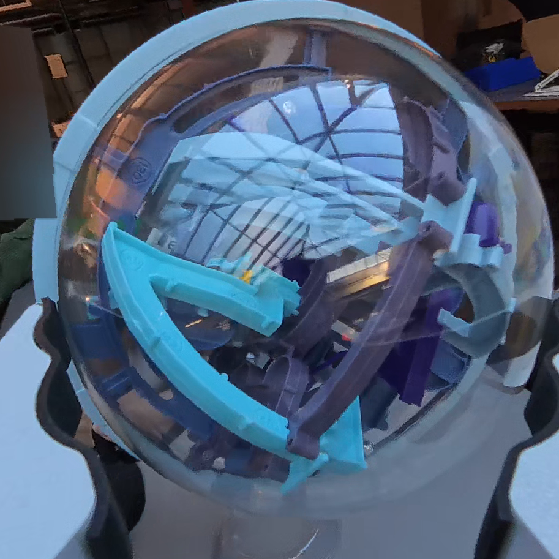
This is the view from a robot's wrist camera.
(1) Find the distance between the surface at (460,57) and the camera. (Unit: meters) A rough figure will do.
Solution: I'd estimate 3.29 m.
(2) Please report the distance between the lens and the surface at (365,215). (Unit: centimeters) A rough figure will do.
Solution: It's about 12 cm away.
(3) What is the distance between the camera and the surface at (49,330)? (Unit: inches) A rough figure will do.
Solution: I'd say 5 in.
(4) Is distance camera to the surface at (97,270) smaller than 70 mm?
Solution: No.
